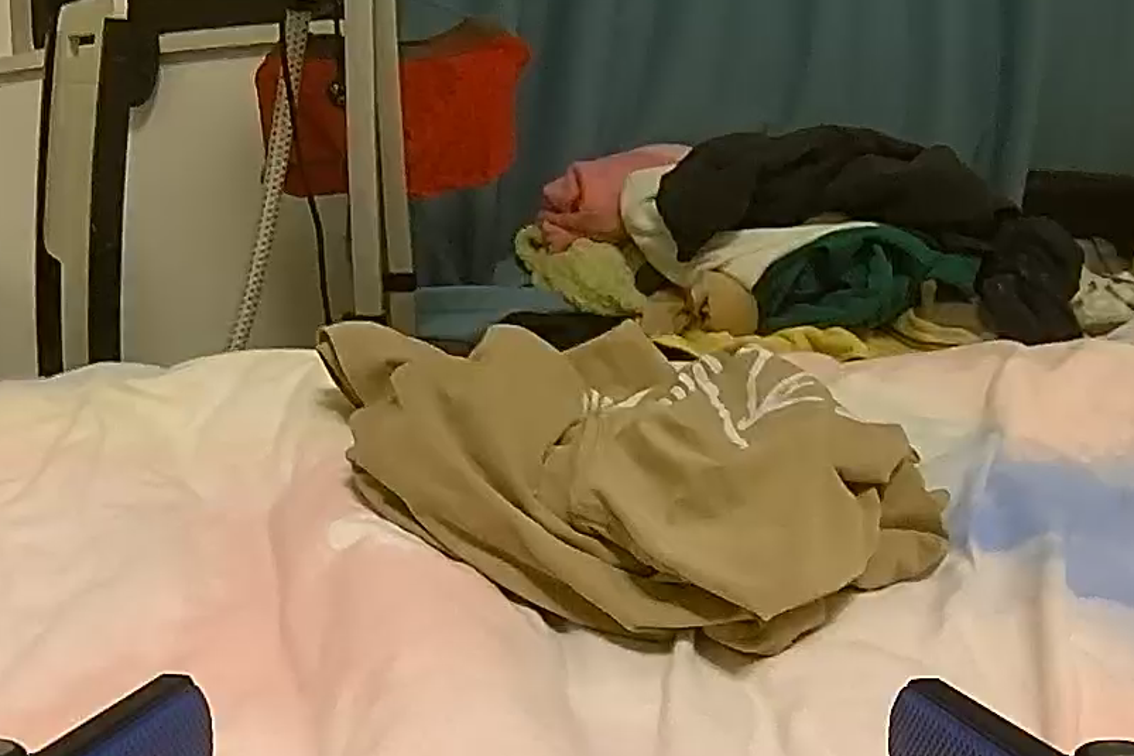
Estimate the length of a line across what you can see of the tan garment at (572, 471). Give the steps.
Real span ≈ 29.3 cm
Endpoints: (355, 441), (943, 523)
Span in pixels = √((943 − 355)² + (523 − 441)²) = 594 px
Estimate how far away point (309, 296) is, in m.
1.578
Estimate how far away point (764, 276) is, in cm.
128.8
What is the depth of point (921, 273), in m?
1.313
